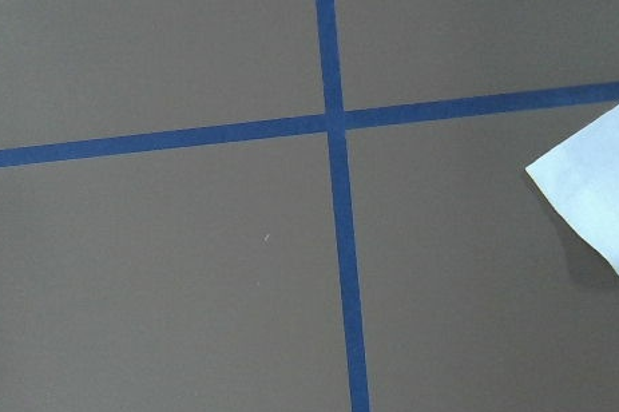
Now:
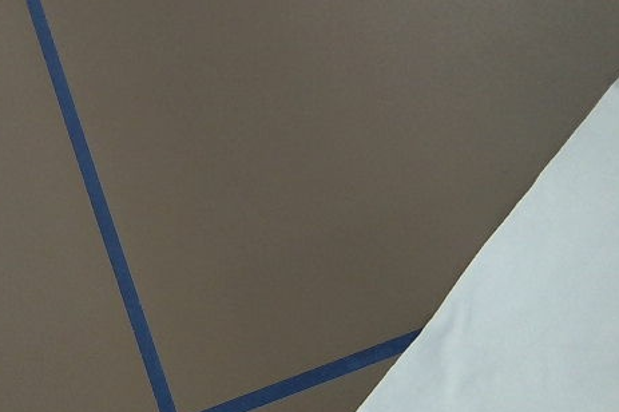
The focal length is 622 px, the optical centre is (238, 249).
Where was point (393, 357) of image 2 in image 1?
[610, 103]
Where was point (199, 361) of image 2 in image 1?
[384, 52]
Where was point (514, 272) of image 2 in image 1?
out of view
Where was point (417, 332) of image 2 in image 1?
out of view
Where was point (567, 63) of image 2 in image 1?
out of view
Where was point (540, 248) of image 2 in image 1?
out of view
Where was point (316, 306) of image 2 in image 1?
[539, 21]
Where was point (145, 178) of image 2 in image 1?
out of view
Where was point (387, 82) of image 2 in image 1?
out of view
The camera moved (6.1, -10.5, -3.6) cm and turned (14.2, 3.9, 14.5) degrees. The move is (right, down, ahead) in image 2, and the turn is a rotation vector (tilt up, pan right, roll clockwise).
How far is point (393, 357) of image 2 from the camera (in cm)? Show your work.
Match in image 1: (610, 103)
Lens distortion: small
Corrected for the turn = (610, 103) rotated by (-14.2, -3.9, -14.5) degrees = (515, 184)
Disparity in y = 184 - 357 = -173 px
Pixels from centre = 184 - 249 = -65 px
Depth = (focal length × move down - pixels from centre × move ahead) / disparity = (622 × (-10.5) - (-65) × (-3.6)) / (-173) = (-6531 - 234) / (-173) = -6765 / (-173) = 39.1 cm
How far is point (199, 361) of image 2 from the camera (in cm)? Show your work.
Match in image 1: (384, 52)
Lens distortion: small
Corrected for the turn = (384, 52) rotated by (-14.2, -3.9, -14.5) degrees = (302, 189)
Disparity in y = 189 - 361 = -172 px
Pixels from centre = 189 - 249 = -60 px
Depth = (focal length × move down - pixels from centre × move ahead) / disparity = (622 × (-10.5) - (-60) × (-3.6)) / (-172) = (-6531 - 216) / (-172) = -6747 / (-172) = 39.2 cm
